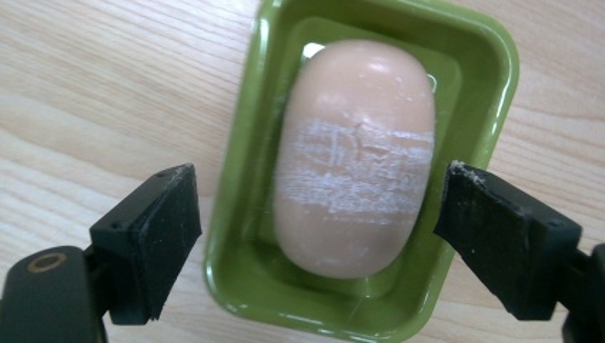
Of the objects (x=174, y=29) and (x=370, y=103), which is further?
(x=174, y=29)

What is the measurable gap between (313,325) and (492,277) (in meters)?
0.067

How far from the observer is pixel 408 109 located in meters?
0.101

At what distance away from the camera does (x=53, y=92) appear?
0.138m

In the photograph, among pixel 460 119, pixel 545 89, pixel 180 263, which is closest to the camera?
pixel 180 263

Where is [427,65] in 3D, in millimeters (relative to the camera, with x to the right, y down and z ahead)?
(52, -44, 127)

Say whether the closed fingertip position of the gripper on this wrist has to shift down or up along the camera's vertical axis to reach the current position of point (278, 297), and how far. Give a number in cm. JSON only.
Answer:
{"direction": "down", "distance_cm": 4.4}

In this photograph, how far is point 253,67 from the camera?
0.340 ft

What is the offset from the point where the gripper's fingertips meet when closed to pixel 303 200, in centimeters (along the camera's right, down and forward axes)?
(-0.8, 0.3, -0.7)

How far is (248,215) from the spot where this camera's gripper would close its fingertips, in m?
0.041

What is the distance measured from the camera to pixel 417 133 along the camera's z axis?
4.02 inches

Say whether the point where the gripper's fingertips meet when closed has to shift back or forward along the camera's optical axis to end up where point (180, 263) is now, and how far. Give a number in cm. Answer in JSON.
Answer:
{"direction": "back", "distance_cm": 2.7}

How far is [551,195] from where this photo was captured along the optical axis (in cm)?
15.5

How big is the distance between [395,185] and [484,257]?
0.034 metres

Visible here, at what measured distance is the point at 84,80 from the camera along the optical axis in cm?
13.8

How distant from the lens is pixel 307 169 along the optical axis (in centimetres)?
10.4

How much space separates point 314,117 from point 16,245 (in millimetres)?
160

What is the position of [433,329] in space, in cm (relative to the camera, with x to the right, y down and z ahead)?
(6.8, 8.2, 16.0)

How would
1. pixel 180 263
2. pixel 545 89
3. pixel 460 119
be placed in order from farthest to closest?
pixel 545 89 > pixel 460 119 > pixel 180 263

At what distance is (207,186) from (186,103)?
0.039 metres

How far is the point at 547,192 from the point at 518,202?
0.111 meters

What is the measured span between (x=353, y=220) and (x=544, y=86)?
118 mm

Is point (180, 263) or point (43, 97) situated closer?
point (180, 263)

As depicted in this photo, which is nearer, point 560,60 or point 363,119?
point 363,119

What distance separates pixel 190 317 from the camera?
153 mm

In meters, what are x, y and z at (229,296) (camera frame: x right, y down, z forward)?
(-0.027, 0.047, 0.115)

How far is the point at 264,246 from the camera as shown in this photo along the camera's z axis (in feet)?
0.460
